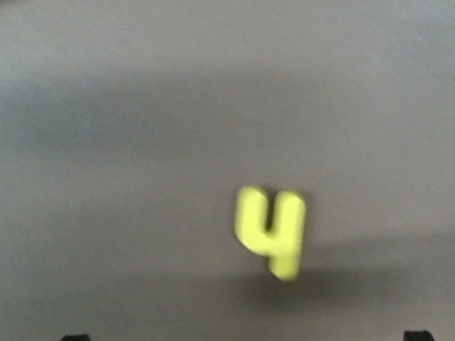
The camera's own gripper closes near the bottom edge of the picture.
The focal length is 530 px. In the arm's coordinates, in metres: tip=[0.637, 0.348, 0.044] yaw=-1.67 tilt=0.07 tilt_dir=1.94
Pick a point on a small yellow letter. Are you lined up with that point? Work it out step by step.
Small yellow letter: at (278, 244)
Where the gripper would land: (262, 282)
Gap right in the picture: about 0.007 m
Gap up in the picture: about 0.019 m
Picture right, in the arm's axes = (cos(yaw), sin(yaw)) = (cos(-1.67), sin(-1.67)) = (-0.099, -0.995)
Picture up, in the arm's axes = (-sin(yaw), cos(yaw)) = (0.995, -0.099)
Move = gap right * picture right + gap up * picture up = 0.007 * (-0.099, -0.995) + 0.019 * (0.995, -0.099) = (0.018, -0.009) m
New position = tip + move = (0.637, 0.348) + (0.018, -0.009) = (0.655, 0.339) m
Distance to move = sqrt(0.018^2 + (-0.009)^2) = 0.02012 m
Lined up (within 0.02 m)? 0.02012 >= 0.02, so no
